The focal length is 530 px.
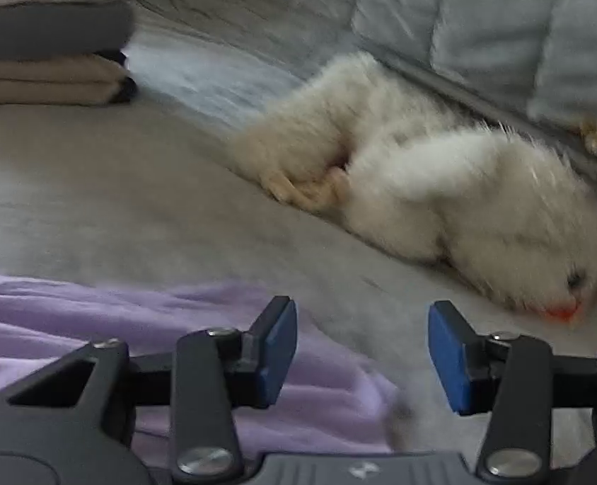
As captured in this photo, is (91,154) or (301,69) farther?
(301,69)

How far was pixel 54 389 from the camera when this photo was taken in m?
0.078

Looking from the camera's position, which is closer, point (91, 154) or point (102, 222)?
point (102, 222)

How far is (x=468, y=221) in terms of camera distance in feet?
0.948

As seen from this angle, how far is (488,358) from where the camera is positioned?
0.097 meters

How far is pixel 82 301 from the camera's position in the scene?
0.204 m

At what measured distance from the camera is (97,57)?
41.2 cm

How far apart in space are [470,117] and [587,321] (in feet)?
0.523

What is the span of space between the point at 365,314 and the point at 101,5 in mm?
333

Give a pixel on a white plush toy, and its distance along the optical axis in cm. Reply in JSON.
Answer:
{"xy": [448, 195], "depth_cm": 27.2}

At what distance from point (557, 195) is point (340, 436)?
0.180 m

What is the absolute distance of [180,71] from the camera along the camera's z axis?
563 mm

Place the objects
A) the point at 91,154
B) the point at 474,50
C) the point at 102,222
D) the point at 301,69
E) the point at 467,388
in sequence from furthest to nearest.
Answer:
1. the point at 301,69
2. the point at 474,50
3. the point at 91,154
4. the point at 102,222
5. the point at 467,388

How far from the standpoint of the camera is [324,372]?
20.3 cm

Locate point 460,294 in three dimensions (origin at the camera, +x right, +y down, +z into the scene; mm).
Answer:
(93, 32, 294)

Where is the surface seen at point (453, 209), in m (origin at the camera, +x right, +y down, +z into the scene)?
(0.088, -0.018, 0.291)

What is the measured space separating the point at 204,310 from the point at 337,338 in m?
0.060

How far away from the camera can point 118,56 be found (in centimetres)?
42.8
